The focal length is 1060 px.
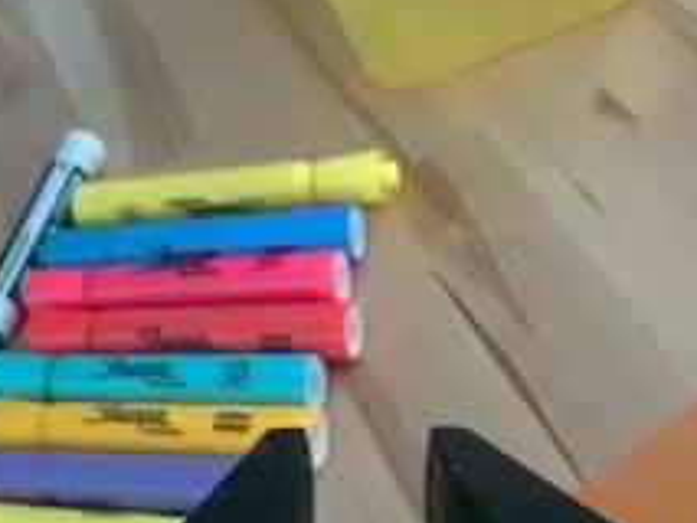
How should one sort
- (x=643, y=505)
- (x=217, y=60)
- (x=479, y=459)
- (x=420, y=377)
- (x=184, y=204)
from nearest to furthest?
(x=479, y=459), (x=643, y=505), (x=420, y=377), (x=184, y=204), (x=217, y=60)

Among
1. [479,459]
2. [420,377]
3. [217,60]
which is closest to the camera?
[479,459]

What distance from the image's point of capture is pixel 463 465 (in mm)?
96

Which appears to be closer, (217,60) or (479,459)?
(479,459)

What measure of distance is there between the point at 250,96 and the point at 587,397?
201 mm

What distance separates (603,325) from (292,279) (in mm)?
97

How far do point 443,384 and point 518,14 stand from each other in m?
0.149

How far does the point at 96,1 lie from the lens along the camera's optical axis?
0.520 meters

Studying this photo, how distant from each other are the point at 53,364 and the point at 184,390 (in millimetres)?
53

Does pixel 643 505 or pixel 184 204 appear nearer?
pixel 643 505

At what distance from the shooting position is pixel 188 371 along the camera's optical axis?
0.334 meters

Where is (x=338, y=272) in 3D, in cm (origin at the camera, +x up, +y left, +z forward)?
(-0.4, 0.4, 34.3)

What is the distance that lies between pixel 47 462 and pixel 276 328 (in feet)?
0.273

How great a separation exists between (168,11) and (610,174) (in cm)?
23.4

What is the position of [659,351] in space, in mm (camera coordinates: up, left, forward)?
(-26, -89, 314)

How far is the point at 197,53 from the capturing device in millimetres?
468

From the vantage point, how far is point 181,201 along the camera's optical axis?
0.387 meters

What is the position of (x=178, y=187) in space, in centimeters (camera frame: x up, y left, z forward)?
(2.7, 6.3, 39.0)

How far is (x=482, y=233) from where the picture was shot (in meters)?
0.360

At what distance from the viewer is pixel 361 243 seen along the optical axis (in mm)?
363

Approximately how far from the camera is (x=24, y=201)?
438mm

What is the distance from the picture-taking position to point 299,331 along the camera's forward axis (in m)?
0.337
